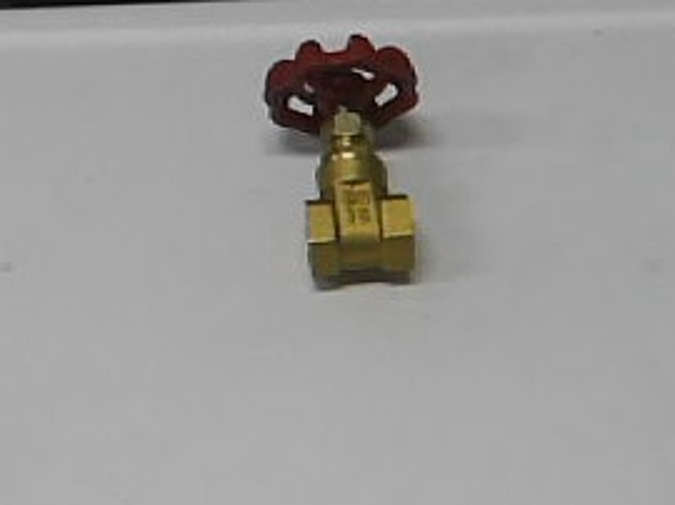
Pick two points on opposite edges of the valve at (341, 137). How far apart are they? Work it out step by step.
Actual size ≈ 7.4 cm
Edge pixels: (341, 51), (341, 283)
Apparent size = 283 - 51 = 232 px
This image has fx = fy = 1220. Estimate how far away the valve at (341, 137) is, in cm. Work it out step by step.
Depth = focal length × actual size / apparent size = 1220 × 7.4 / 232 = 38.9 cm
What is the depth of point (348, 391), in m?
0.386
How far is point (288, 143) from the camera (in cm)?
43.6
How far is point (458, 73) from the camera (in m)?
0.457
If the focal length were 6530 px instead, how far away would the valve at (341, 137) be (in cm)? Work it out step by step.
Depth = focal length × actual size / apparent size = 6530 × 7.4 / 232 = 208.3 cm
